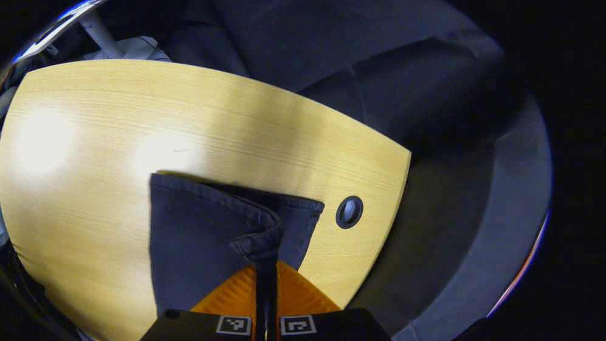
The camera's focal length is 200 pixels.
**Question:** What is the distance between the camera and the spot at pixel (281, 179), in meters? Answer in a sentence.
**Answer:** The spot at pixel (281, 179) has a depth from the camera of 0.236 m.

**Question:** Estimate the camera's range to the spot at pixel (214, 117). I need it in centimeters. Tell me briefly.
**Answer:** The depth of the spot at pixel (214, 117) is 19.1 cm.

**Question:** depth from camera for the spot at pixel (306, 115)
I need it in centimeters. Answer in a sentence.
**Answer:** The spot at pixel (306, 115) is at a depth of 24.2 cm.

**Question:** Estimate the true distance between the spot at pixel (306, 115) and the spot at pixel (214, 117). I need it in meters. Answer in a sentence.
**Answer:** The spot at pixel (306, 115) and the spot at pixel (214, 117) sit about 0.113 m from each other.

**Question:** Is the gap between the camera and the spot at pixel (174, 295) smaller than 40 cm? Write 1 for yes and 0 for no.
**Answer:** 1

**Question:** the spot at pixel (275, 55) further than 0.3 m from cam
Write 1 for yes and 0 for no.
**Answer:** 1

